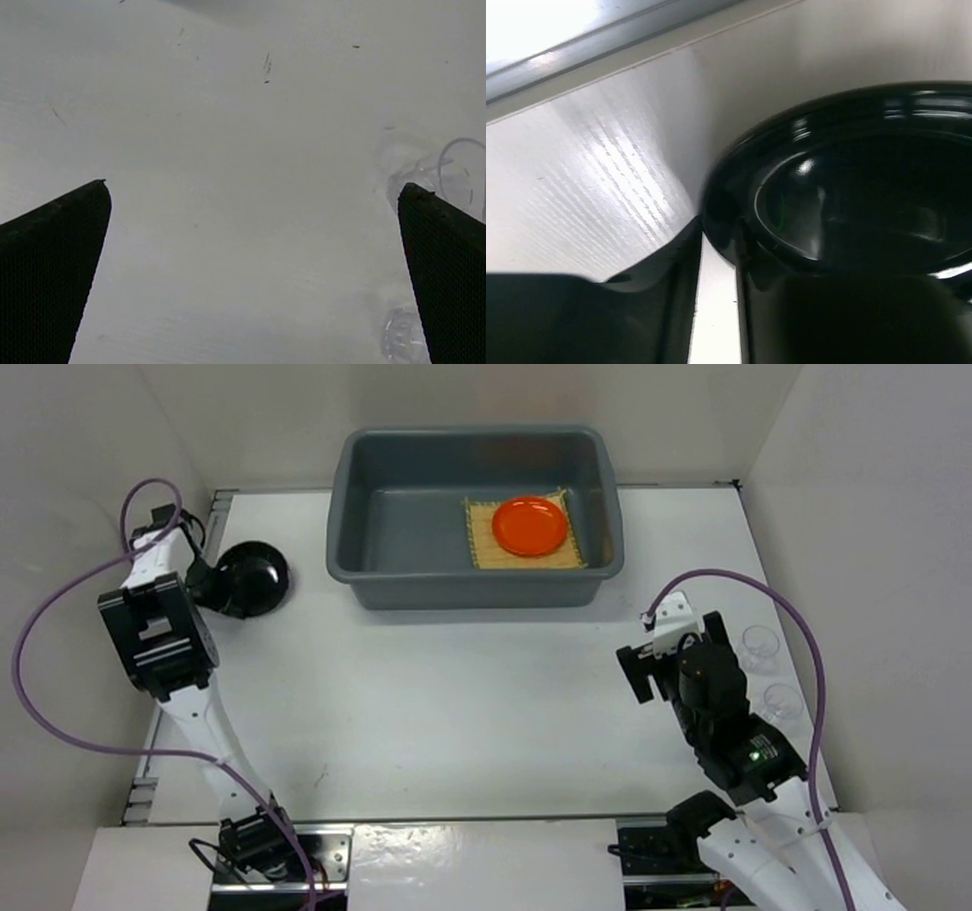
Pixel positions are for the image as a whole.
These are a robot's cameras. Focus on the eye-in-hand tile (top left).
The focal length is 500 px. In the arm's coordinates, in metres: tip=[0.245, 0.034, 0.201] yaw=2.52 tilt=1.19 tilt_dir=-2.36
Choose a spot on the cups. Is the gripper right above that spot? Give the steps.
Cups: pixel (402, 333)
Where the gripper would land: (153, 235)
Error right in the picture ≈ 0.193 m
Error up in the picture ≈ -0.066 m
Picture right, in the arm's axes = (cos(yaw), sin(yaw)) = (cos(2.52), sin(2.52)) = (-0.813, 0.582)
Picture up, in the arm's axes = (-sin(yaw), cos(yaw)) = (-0.582, -0.813)
Move = error right × picture right + error up × picture up = 0.193 × (-0.813, 0.582) + (-0.066) × (-0.582, -0.813) = (-0.118, 0.166) m
Target = tip + move = (0.245, 0.034) + (-0.118, 0.166) = (0.127, 0.200) m
Length of the move = √((-0.118)² + 0.166²) = 0.204 m
Lined up (within 0.02 m)? 0.204 ≥ 0.02, so no
